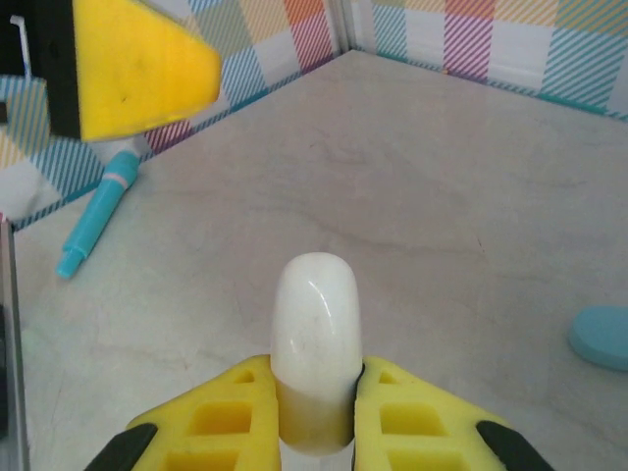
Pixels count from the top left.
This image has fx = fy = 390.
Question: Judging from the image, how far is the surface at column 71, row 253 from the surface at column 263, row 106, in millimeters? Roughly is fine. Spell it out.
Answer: Four hundred four millimetres

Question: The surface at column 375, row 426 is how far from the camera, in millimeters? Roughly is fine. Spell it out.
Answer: Sixty-three millimetres

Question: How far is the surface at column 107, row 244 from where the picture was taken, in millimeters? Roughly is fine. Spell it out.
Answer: Five hundred twenty-eight millimetres

